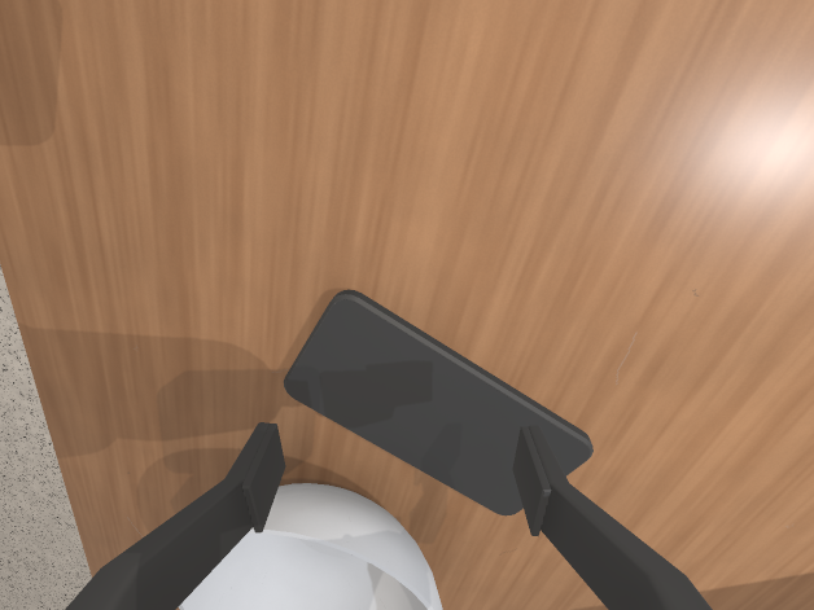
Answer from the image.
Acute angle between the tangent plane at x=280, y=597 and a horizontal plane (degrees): 55
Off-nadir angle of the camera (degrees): 27
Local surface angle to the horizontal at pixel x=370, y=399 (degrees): 0
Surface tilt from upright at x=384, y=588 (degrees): 47
